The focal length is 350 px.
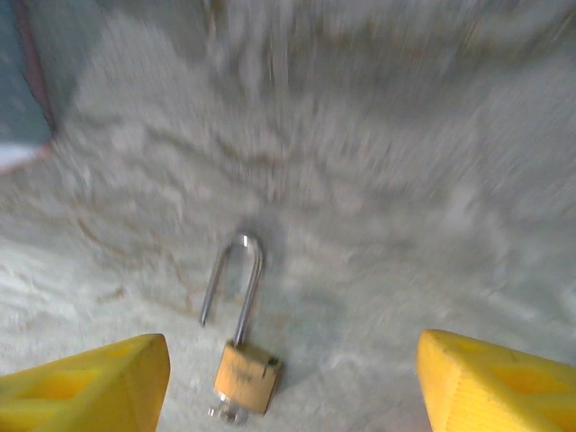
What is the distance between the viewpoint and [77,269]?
213mm

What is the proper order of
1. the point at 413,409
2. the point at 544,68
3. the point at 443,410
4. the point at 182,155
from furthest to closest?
1. the point at 182,155
2. the point at 413,409
3. the point at 544,68
4. the point at 443,410

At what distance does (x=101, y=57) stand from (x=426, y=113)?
17.5cm

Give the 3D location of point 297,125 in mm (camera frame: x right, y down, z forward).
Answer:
(4, -42, 162)

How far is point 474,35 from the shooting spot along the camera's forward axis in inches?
5.37

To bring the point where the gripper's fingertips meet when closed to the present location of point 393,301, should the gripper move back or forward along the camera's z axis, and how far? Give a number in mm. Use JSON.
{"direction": "forward", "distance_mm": 61}

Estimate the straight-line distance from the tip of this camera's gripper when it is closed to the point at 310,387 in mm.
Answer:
92

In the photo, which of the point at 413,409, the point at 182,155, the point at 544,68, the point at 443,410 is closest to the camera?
the point at 443,410

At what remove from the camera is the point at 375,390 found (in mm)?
160

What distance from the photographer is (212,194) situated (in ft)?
0.59

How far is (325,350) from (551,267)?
0.10 metres

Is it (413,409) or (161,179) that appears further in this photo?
(161,179)

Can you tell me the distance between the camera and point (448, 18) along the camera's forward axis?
13.9 centimetres

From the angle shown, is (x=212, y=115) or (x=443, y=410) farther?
(x=212, y=115)

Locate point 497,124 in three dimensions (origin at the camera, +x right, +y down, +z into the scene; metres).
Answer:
(0.081, -0.036, 0.136)

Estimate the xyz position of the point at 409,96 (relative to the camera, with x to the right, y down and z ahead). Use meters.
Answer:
(0.050, -0.050, 0.146)

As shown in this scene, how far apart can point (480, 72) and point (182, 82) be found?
137mm

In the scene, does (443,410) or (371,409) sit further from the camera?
(371,409)

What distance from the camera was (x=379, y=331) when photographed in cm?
15.8

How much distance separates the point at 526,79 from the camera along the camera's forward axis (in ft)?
0.43

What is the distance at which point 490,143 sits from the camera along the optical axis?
13.8 cm

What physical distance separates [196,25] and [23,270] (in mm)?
191

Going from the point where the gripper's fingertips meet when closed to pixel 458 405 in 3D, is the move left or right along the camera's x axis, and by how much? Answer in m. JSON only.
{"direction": "right", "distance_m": 0.034}

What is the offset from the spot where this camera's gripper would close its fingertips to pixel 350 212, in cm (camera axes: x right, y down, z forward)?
(2.6, -3.7, 6.4)

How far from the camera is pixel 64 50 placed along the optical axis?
7.95 inches

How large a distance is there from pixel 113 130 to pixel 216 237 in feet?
0.28

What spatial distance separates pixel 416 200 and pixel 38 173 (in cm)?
22.2
